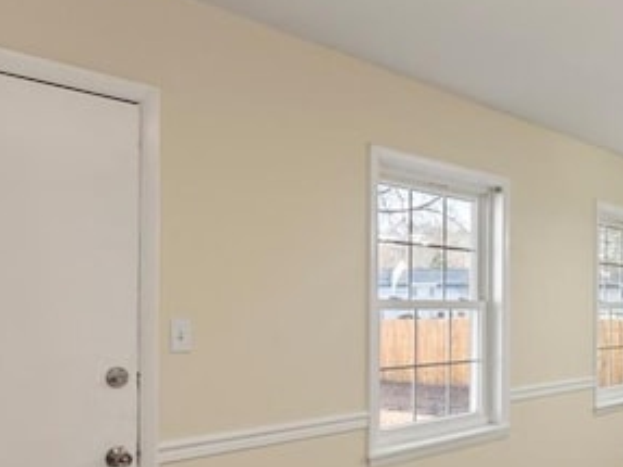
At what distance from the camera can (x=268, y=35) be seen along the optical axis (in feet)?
8.95

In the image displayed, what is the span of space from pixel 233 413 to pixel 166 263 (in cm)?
59

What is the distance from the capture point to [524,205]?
12.2 ft

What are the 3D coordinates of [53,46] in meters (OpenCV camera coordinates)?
(-0.74, -0.54, 2.26)

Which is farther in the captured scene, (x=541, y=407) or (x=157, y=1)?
(x=541, y=407)

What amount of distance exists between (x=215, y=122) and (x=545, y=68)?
1451 millimetres

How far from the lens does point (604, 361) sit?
4.39 metres

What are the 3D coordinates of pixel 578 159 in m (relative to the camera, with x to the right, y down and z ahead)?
(1.70, -0.48, 4.11)

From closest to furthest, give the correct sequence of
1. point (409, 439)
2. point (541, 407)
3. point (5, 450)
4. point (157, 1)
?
1. point (5, 450)
2. point (157, 1)
3. point (409, 439)
4. point (541, 407)

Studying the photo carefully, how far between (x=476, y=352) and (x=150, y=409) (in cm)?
187

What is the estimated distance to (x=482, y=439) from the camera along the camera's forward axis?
335 centimetres

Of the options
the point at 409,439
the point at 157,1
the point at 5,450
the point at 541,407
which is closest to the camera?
the point at 5,450

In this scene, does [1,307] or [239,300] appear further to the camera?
[239,300]

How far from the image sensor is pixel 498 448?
3.44 m

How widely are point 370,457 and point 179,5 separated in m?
1.91

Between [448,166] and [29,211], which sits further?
[448,166]

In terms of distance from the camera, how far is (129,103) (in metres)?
2.39

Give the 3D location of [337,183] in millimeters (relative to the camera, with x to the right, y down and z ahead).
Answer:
(125, -205, 2896)

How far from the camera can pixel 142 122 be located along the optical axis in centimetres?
241

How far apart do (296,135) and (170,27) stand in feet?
1.93

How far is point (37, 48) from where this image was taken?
223cm

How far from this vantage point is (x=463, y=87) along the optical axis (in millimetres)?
3261

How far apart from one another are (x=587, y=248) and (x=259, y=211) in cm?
246
